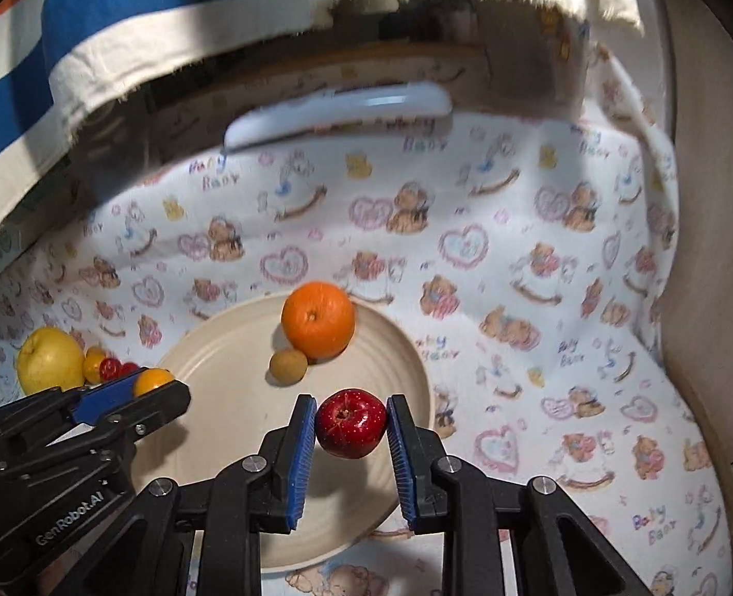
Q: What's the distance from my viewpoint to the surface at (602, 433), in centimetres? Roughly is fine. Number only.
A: 15
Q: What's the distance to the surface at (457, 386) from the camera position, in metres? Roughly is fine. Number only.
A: 0.19
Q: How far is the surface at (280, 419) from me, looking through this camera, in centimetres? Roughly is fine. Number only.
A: 18
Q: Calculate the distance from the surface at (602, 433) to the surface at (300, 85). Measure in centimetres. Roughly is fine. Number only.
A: 37
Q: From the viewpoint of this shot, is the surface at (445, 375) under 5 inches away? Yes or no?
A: No
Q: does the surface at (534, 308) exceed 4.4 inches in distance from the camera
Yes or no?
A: Yes
